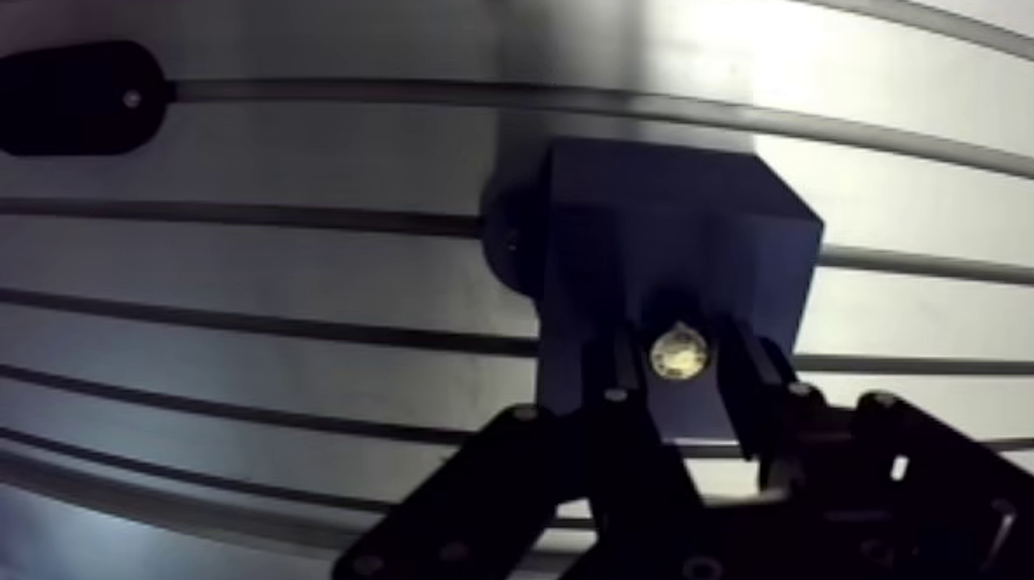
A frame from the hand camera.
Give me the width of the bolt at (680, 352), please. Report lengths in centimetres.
1.6 centimeters
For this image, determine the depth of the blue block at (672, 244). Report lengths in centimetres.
17.2 centimeters
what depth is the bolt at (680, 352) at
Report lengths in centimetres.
17.6 centimeters
